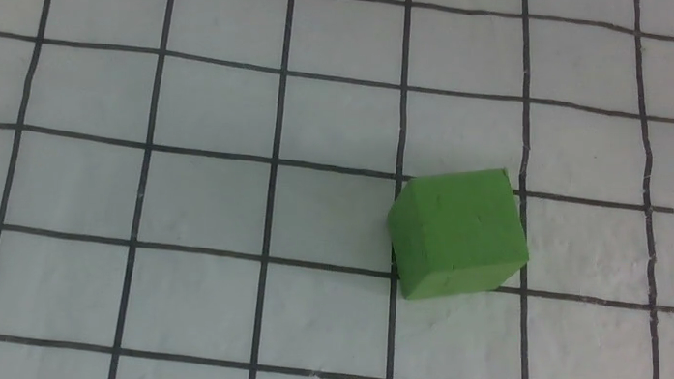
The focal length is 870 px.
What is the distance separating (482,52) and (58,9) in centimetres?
17.1

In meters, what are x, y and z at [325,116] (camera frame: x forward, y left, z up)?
(0.344, 0.005, 0.028)

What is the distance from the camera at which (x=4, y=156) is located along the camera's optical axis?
12.30 inches

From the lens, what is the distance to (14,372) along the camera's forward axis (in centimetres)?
28.1

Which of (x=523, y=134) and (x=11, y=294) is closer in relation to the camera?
(x=11, y=294)

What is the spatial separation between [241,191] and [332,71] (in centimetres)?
6.5

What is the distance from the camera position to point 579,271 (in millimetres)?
337

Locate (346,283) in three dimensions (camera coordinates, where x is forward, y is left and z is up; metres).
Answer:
(0.317, -0.004, -0.034)

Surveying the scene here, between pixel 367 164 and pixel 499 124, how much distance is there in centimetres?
5.7

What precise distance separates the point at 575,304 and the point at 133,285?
162mm

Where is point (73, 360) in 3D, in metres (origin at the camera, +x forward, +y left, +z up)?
(0.287, 0.089, -0.058)

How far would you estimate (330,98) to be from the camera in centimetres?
34.8

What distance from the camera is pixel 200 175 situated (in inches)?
12.76

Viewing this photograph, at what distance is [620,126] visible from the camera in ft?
1.21

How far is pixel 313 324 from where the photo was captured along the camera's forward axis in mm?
308

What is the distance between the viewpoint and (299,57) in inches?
13.92

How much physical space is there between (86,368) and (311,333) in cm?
7.9

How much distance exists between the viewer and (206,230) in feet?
1.03

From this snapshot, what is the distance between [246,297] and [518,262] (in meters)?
0.09
